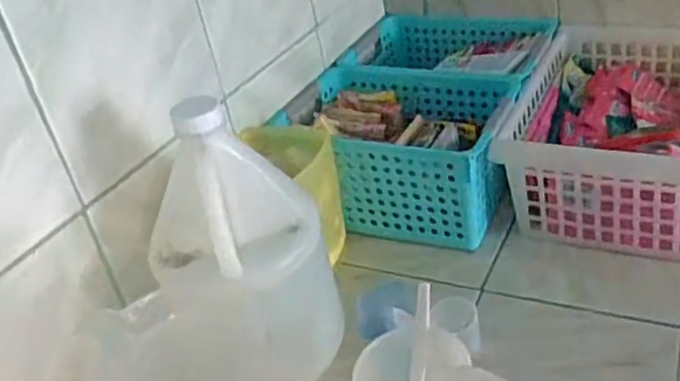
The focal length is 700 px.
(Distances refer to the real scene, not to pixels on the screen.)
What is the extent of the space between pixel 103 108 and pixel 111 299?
0.17 metres

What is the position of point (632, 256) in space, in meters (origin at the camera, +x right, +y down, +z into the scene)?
(0.313, 0.071, 0.724)

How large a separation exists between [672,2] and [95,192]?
0.71m

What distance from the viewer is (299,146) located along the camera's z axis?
78.9 cm

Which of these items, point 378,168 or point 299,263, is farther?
point 378,168

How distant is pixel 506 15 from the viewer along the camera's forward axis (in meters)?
0.96

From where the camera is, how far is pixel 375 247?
0.83 m

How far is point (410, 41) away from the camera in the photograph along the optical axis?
40.54 inches

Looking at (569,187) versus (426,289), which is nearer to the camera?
(426,289)

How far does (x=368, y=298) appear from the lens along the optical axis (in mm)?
713

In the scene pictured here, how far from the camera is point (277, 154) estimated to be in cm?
79.6

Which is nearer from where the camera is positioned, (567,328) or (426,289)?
(426,289)

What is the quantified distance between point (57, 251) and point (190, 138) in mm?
154

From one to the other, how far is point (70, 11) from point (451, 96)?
1.515 ft

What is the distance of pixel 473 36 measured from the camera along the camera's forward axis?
0.99 meters

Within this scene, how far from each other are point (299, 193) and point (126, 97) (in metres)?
0.17

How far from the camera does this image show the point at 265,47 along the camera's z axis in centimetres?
81.6

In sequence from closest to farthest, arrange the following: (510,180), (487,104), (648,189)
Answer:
(648,189)
(510,180)
(487,104)

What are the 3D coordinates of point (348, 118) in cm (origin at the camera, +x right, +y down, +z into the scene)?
(1.2, -9.0, 85.7)

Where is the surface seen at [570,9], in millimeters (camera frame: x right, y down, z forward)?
(312, -244, 894)

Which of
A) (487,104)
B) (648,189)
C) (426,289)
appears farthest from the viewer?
(487,104)

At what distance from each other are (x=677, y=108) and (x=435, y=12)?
1.200 feet

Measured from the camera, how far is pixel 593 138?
80.5 centimetres
